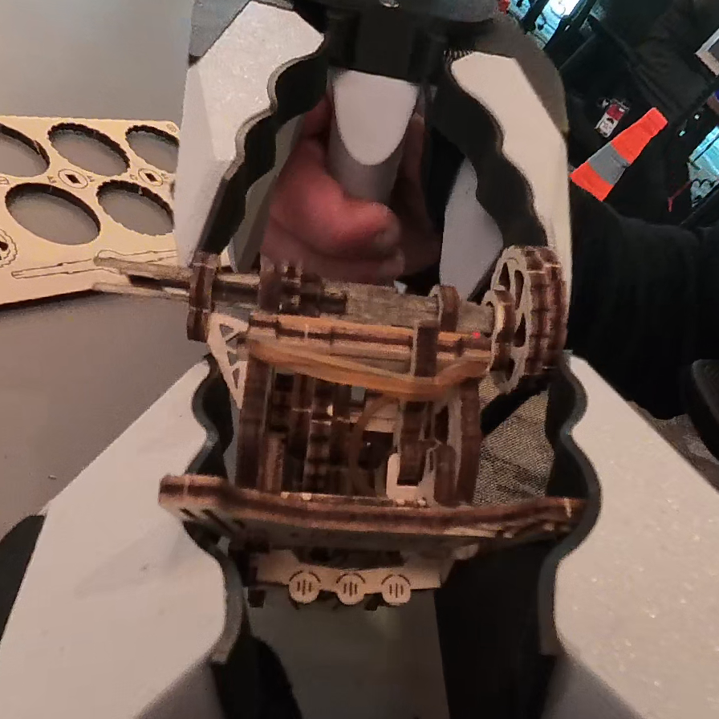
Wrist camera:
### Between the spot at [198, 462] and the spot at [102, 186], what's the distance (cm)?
~21.5 centimetres

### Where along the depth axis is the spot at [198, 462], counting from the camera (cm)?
~9.9 centimetres

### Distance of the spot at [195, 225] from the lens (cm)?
~13.8 centimetres

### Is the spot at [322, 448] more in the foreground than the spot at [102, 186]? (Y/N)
Y

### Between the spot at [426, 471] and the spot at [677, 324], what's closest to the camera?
the spot at [426, 471]

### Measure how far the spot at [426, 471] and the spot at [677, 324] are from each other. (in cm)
~30.1 centimetres

